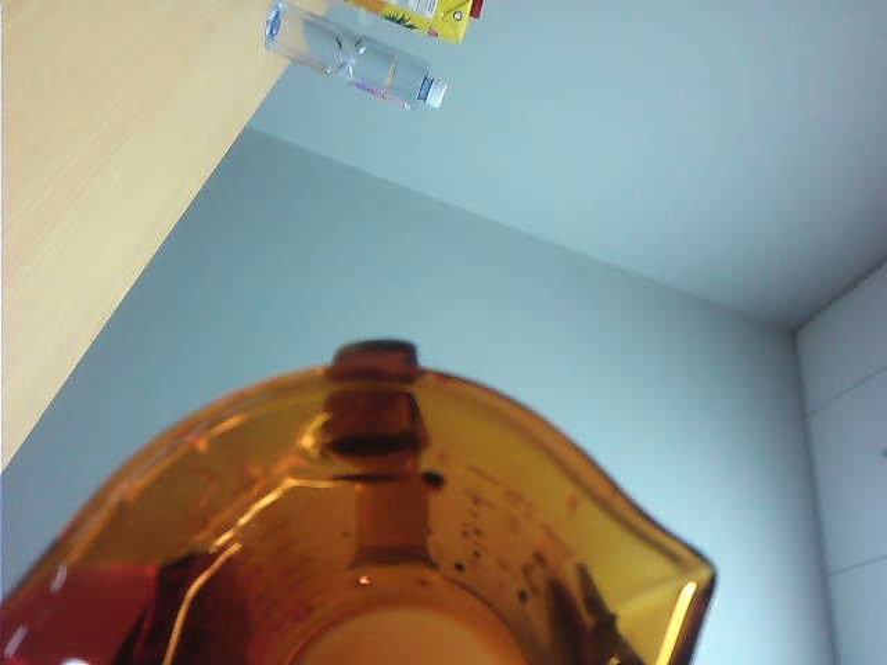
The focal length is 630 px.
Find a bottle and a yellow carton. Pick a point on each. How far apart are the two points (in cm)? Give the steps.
Bottle: pixel (385, 72), depth ≈ 80.1 cm
Yellow carton: pixel (433, 24), depth ≈ 85.1 cm
Gap in the image plane ≈ 10.3 cm
Depth gap = 85.1 - 80.1 = 5.0 cm
Total distance = √(gap in the image plane² + depth gap²) = √(10.3² + 5.0²) = 11.4 cm
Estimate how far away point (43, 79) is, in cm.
40.9
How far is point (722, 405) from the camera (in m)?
2.342
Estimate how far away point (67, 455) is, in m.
1.516
